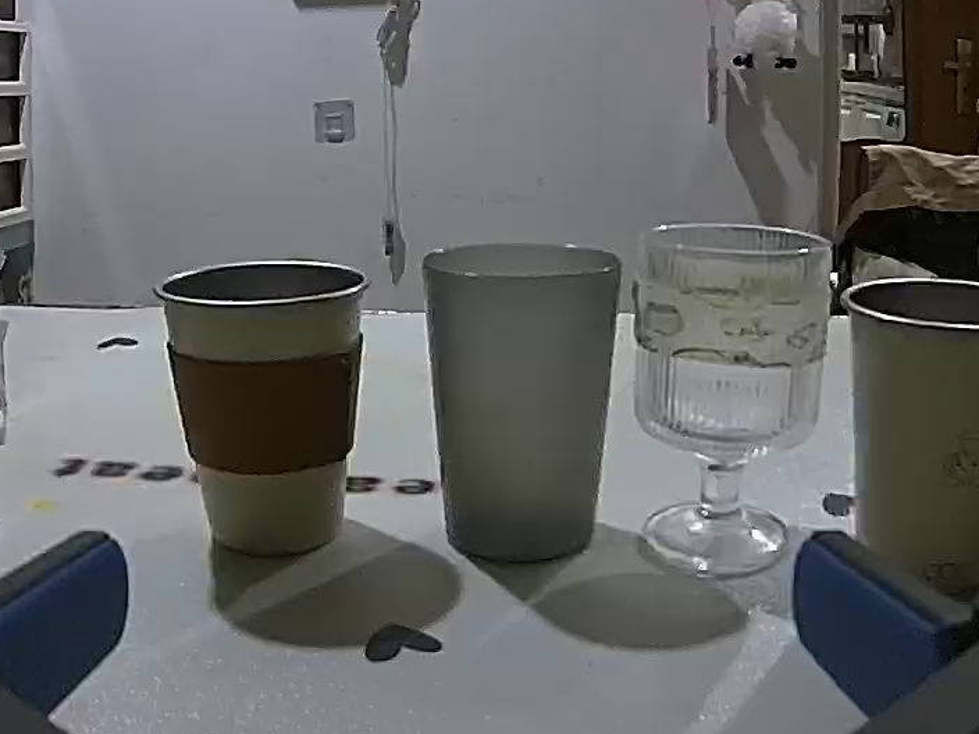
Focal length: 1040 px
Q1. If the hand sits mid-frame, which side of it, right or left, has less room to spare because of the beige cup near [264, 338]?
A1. left

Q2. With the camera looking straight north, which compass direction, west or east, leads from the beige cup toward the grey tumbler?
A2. east

